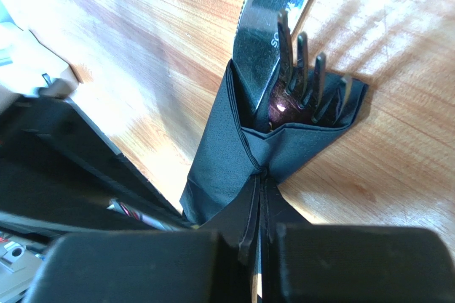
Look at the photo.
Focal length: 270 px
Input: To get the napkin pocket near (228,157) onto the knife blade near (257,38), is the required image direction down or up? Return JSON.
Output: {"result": "up"}
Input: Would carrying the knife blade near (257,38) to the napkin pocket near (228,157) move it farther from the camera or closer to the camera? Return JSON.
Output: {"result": "farther"}
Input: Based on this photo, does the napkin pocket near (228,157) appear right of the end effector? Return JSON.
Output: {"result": false}
